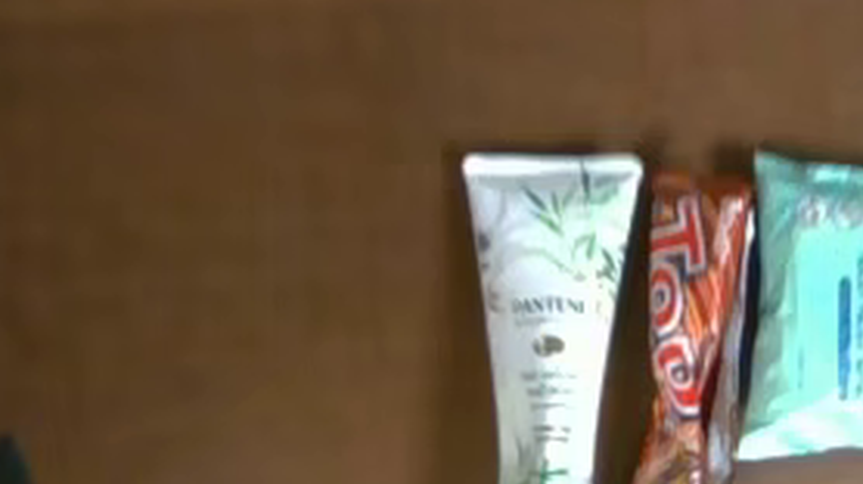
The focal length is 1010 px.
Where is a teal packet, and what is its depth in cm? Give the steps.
Position in the image: (845, 215)
Opposite edges: (830, 447), (848, 168)
Span in pixels = sqrt((848 - 830)**2 + (447 - 168)**2) = 280 px
Physical span ~ 12.1 cm
Depth = focal length * physical span / span in pixels = 1010 * 12.1 / 280 = 43.6 cm
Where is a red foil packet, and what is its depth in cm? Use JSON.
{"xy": [703, 209], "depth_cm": 43.4}
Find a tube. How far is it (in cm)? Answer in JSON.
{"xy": [551, 203], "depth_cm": 44.1}
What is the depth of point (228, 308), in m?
0.444
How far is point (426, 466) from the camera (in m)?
0.436
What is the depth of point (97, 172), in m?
0.452
